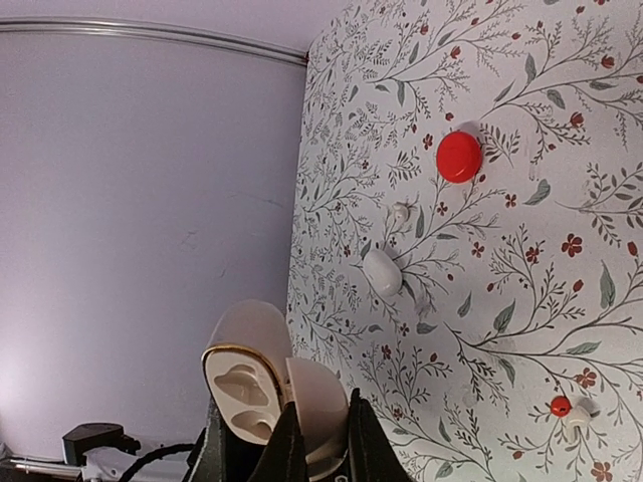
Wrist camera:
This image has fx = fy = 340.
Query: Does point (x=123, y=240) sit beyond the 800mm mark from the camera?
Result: nope
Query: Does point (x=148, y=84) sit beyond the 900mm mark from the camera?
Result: nope
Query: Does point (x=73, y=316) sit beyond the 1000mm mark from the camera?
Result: nope
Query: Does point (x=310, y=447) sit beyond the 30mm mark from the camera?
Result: yep
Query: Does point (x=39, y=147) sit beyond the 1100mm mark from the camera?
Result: nope
